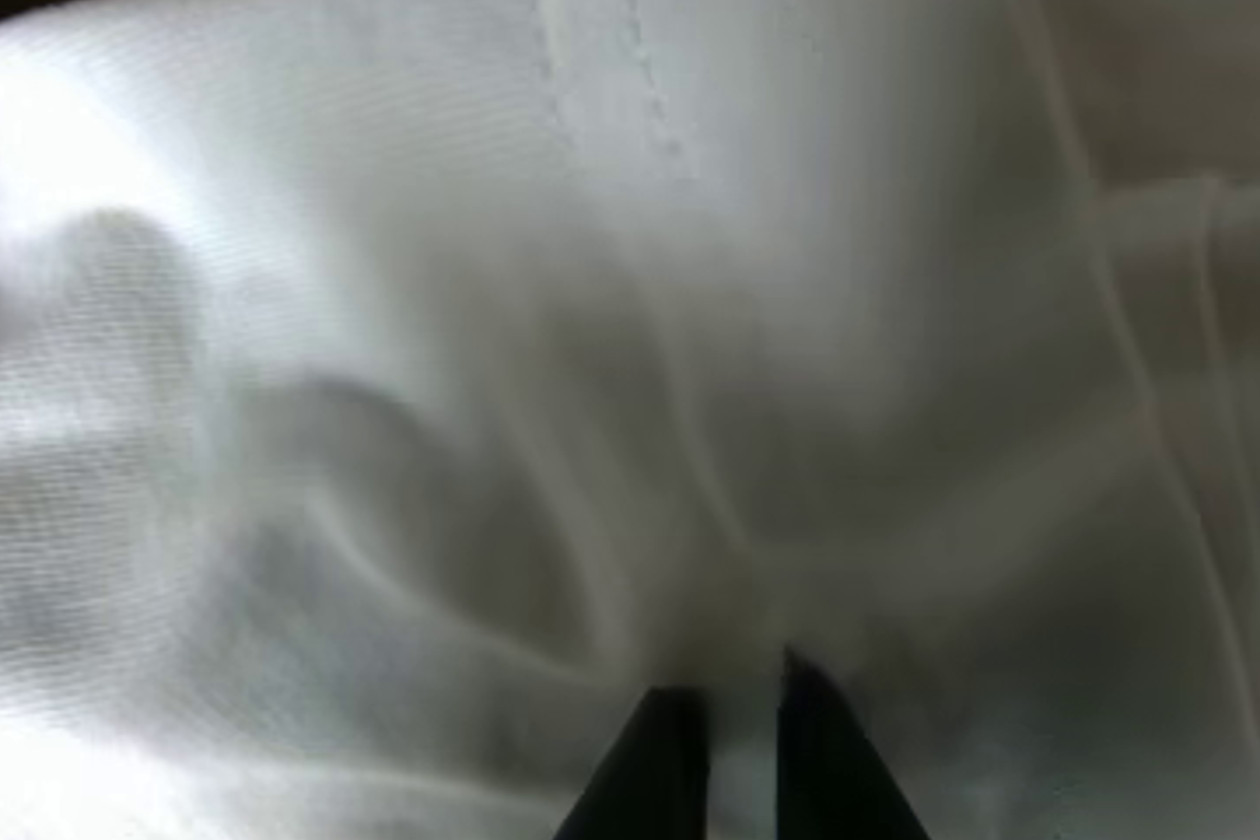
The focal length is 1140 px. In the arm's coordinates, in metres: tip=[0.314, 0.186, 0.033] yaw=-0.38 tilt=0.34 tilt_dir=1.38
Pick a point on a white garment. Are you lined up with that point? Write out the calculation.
White garment: pixel (638, 271)
Going straight down, the gripper lands at: (739, 772)
Gap right in the picture ≈ -0.008 m
Gap up in the picture ≈ 0.042 m
Picture right, in the arm's axes = (cos(yaw), sin(yaw)) = (cos(-0.38), sin(-0.38)) = (0.929, -0.371)
Picture up, in the arm's axes = (-sin(yaw), cos(yaw)) = (0.371, 0.929)
Move = gap right · picture right + gap up · picture up = -0.008 · (0.929, -0.371) + 0.042 · (0.371, 0.929) = (0.008, 0.042) m
New position = tip + move = (0.314, 0.186) + (0.008, 0.042) = (0.322, 0.228) m
Distance to move = √(0.008² + 0.042²) = 0.043 m
Lined up (within 0.02 m)? 0.043 ≥ 0.02, so no
